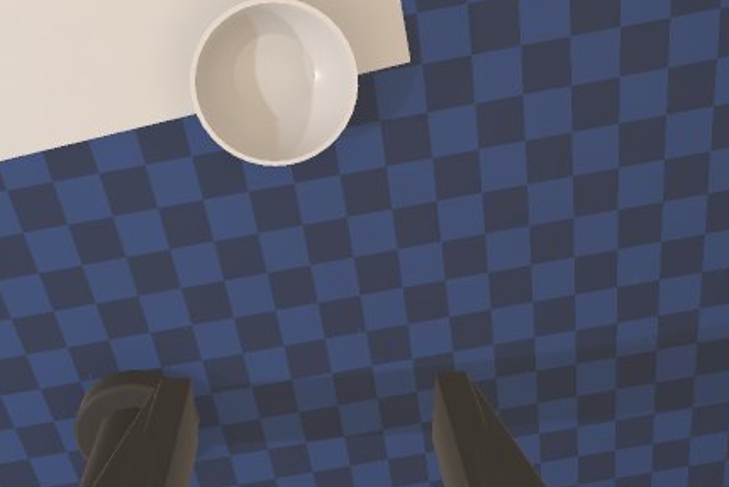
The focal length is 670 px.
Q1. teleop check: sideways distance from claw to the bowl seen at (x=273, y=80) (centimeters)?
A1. Left 2.0 centimeters

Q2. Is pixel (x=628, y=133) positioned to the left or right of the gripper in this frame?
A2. Right

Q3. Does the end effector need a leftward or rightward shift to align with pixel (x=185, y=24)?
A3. Left

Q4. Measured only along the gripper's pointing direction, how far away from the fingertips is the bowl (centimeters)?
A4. 29.6 centimeters

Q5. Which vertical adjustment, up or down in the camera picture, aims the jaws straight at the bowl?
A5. Up

